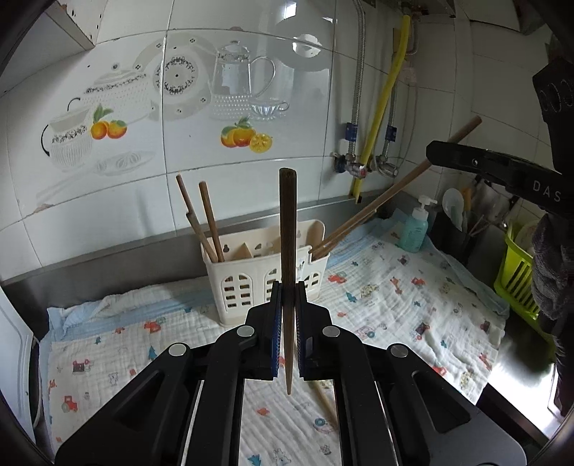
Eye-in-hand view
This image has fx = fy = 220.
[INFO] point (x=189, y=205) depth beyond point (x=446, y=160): 14 centimeters
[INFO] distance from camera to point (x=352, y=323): 36 centimeters
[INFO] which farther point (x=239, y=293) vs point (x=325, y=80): point (x=325, y=80)
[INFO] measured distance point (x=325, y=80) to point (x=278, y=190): 26 centimeters
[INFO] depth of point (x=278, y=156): 42 centimeters
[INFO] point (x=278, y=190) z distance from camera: 46 centimeters
